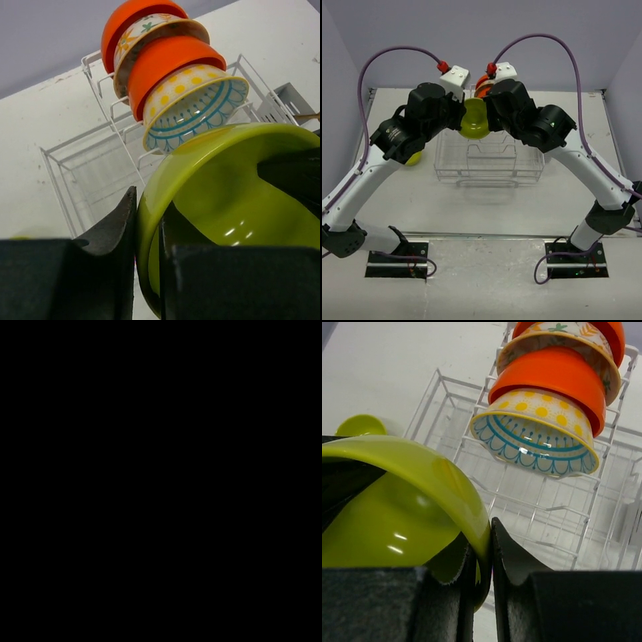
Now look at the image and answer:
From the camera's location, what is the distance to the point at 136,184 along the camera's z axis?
532mm

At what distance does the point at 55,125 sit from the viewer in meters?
0.583

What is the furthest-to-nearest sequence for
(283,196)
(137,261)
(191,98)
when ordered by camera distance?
(191,98) → (283,196) → (137,261)

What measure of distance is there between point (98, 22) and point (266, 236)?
57.7 cm

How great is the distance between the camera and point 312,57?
24.43 inches

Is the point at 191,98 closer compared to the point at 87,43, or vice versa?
the point at 191,98

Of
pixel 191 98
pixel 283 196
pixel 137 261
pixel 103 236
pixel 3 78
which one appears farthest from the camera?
pixel 3 78

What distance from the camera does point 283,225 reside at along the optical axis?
0.533 ft

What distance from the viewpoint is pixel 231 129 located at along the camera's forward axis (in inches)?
4.33

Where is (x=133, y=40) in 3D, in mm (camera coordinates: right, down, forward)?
(-25, -112, 243)

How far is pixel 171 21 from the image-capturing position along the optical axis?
0.240m

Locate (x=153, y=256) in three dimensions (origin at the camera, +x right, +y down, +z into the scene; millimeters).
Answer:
(-3, 46, 123)

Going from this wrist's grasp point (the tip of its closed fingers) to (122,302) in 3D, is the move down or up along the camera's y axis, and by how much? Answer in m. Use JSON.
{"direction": "down", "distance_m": 0.018}

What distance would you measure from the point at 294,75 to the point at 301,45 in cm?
9.4

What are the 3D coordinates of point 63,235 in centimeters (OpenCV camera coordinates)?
(-18.9, 14.7, 50.4)

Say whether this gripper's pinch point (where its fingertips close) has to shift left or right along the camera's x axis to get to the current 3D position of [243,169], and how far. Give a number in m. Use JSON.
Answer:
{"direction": "right", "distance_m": 0.061}

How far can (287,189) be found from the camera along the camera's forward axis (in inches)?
5.73

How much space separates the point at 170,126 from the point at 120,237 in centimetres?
23.5

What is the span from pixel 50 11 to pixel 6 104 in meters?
0.238

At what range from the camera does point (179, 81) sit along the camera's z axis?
0.741ft

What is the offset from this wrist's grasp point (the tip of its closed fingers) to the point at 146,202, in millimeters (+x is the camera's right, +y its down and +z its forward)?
(1, -7, -34)

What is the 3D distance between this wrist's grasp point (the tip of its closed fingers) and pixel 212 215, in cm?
5.4

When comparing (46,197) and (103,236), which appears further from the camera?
(46,197)

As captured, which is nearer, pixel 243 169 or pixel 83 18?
pixel 243 169

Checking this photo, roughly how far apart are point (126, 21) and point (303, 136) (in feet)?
0.700

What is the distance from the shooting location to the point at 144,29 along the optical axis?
0.794 ft
